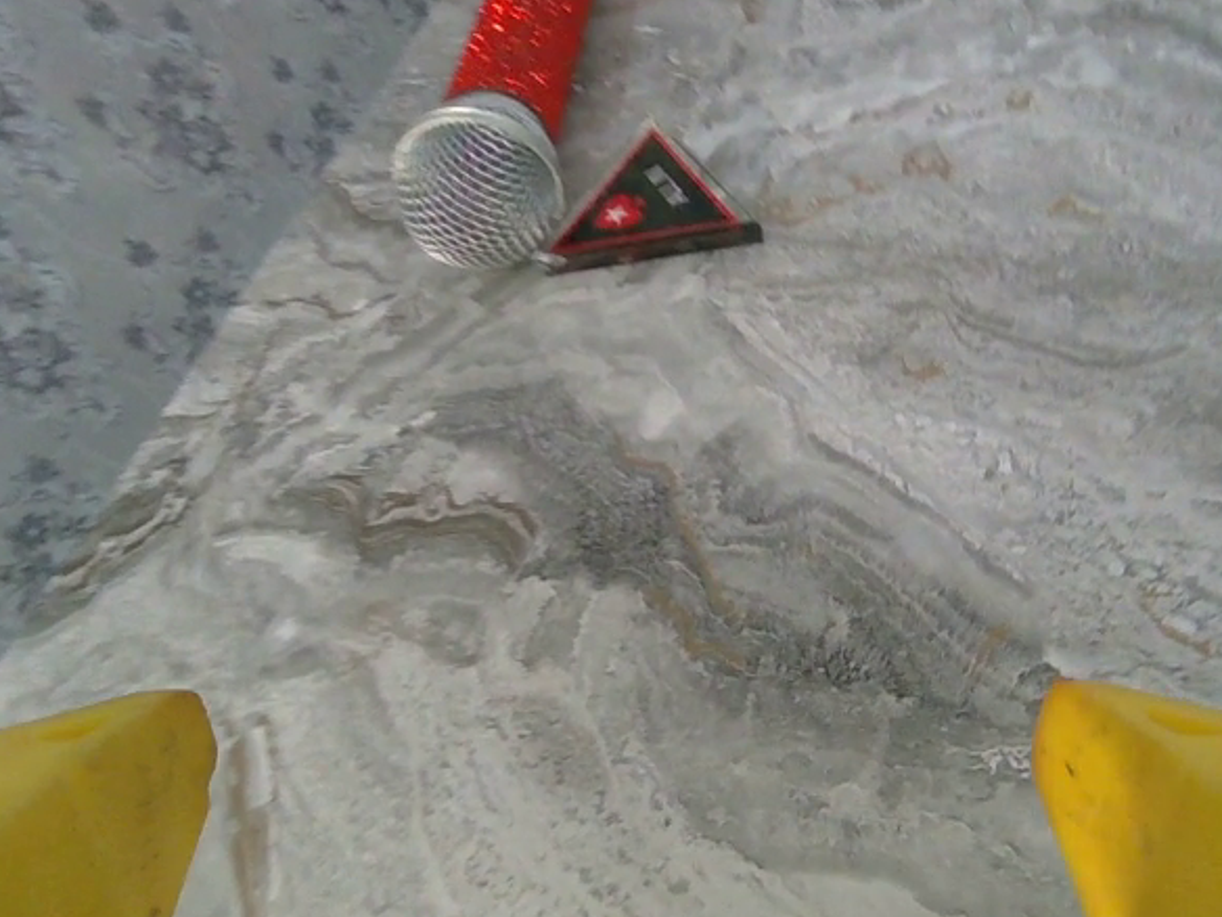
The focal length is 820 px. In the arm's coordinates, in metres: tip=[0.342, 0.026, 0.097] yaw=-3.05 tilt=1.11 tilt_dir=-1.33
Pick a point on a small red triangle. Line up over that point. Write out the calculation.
Small red triangle: at (655, 206)
Going straight down, the gripper lands at: (736, 859)
Gap right in the picture ≈ -0.007 m
Gap up in the picture ≈ 0.177 m
Picture right, in the arm's axes = (cos(yaw), sin(yaw)) = (cos(-3.05), sin(-3.05)) = (-0.996, -0.091)
Picture up, in the arm's axes = (-sin(yaw), cos(yaw)) = (0.091, -0.996)
Move = gap right × picture right + gap up × picture up = -0.007 × (-0.996, -0.091) + 0.177 × (0.091, -0.996) = (0.023, -0.176) m
Target = tip + move = (0.342, 0.026) + (0.023, -0.176) = (0.365, -0.150) m
Distance to move = √(0.023² + (-0.176)²) = 0.177 m
Lined up to begin with (within 0.02 m)? 0.177 ≥ 0.02, so no
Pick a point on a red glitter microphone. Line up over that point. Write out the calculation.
Red glitter microphone: at (513, 91)
Going straight down, the gripper lands at: (736, 859)
Gap right in the picture ≈ -0.043 m
Gap up in the picture ≈ 0.208 m
Picture right, in the arm's axes = (cos(yaw), sin(yaw)) = (cos(-3.05), sin(-3.05)) = (-0.996, -0.091)
Picture up, in the arm's axes = (-sin(yaw), cos(yaw)) = (0.091, -0.996)
Move = gap right × picture right + gap up × picture up = -0.043 × (-0.996, -0.091) + 0.208 × (0.091, -0.996) = (0.062, -0.203) m
Target = tip + move = (0.342, 0.026) + (0.062, -0.203) = (0.404, -0.177) m
Distance to move = √(0.062² + (-0.203)²) = 0.212 m
Lined up to begin with (within 0.02 m)? 0.212 ≥ 0.02, so no
